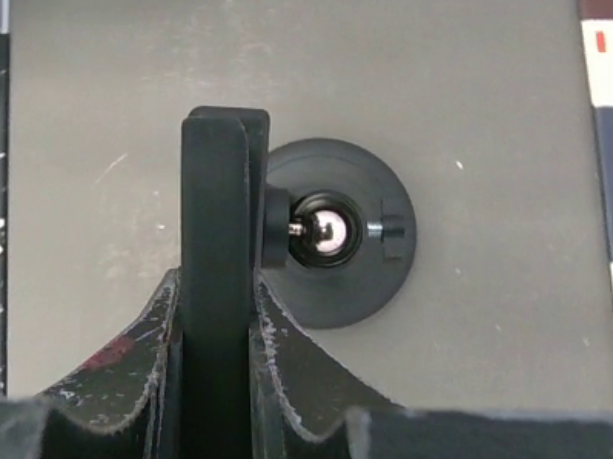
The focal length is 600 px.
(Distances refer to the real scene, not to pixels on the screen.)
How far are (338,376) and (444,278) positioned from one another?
0.289 metres

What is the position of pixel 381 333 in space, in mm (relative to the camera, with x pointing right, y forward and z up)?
(43, 365, -61)

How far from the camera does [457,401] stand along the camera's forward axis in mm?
363

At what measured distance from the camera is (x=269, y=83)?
0.373m

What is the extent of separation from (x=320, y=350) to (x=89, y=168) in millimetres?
312

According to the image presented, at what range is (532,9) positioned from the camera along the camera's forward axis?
37.4 centimetres

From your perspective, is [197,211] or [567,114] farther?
[567,114]

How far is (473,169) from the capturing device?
1.213ft

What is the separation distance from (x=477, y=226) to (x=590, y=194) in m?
0.068

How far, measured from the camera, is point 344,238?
0.626 ft

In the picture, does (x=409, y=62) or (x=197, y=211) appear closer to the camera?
(x=197, y=211)

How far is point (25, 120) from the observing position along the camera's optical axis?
0.373m

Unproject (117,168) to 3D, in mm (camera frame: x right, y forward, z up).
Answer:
(-120, 371, 39)

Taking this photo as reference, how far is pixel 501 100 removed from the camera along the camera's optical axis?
0.372m

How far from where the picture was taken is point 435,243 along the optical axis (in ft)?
1.206

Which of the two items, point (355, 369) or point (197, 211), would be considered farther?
point (355, 369)

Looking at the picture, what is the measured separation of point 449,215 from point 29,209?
0.858ft

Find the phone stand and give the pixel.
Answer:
(343, 269)
